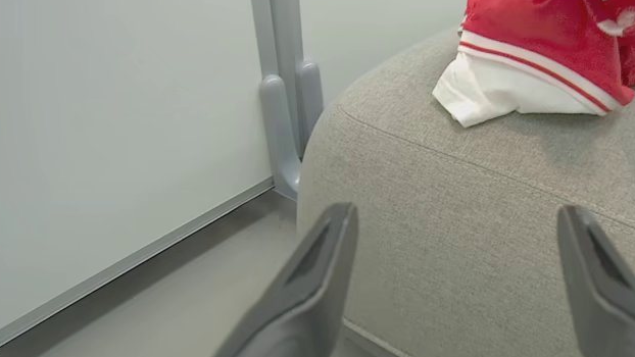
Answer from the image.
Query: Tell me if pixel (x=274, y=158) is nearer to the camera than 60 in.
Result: yes
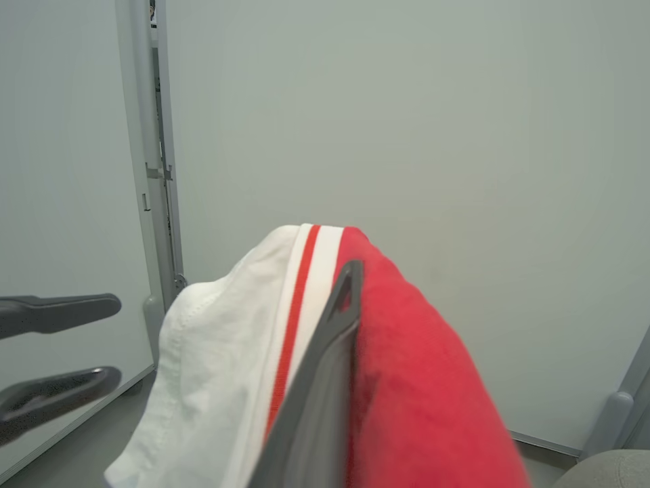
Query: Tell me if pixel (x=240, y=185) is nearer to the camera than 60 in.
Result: yes
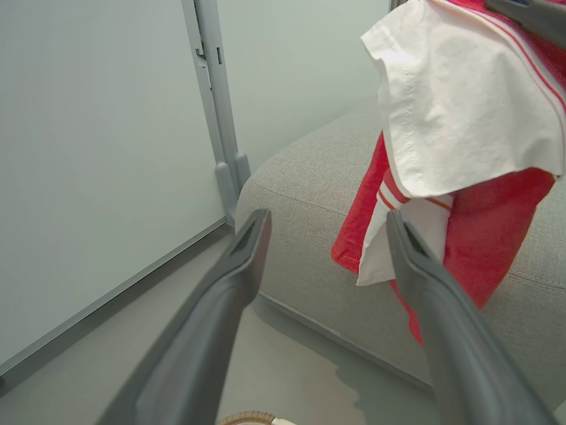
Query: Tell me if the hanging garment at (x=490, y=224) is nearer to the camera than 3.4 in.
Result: no
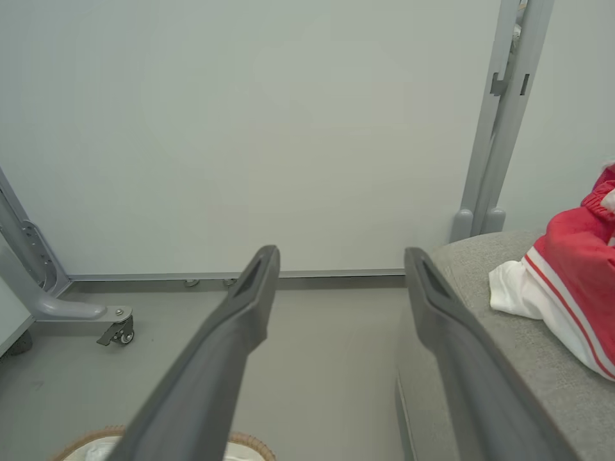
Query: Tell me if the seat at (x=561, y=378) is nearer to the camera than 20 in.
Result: yes
